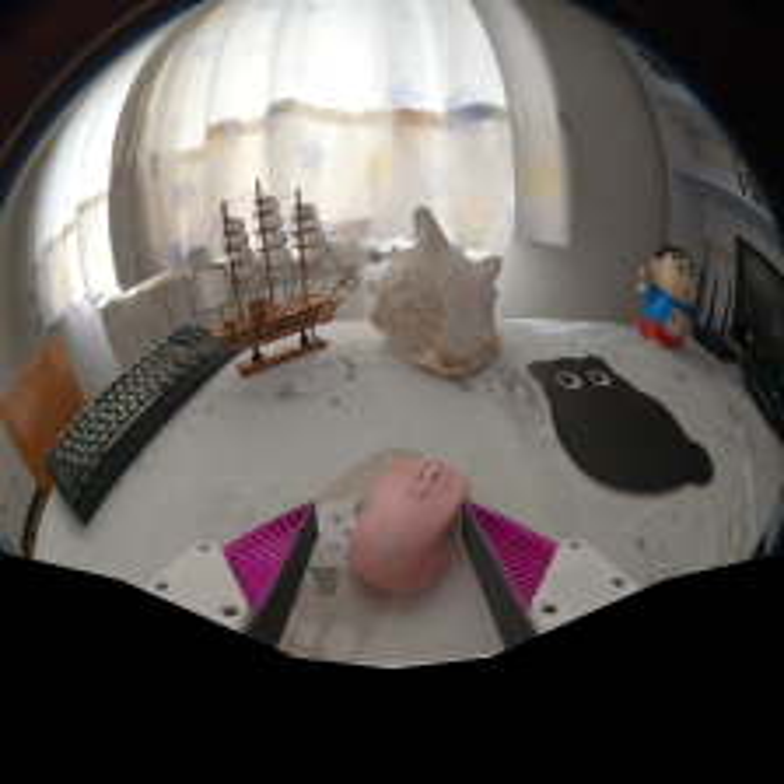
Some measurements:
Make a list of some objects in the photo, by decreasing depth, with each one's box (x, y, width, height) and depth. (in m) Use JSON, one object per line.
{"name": "wooden model sailing ship", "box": [210, 178, 147, 196], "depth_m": 0.350}
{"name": "large white seashell", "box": [368, 206, 132, 168], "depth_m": 0.347}
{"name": "black cat-shaped mouse pad", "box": [528, 357, 186, 137], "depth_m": 0.255}

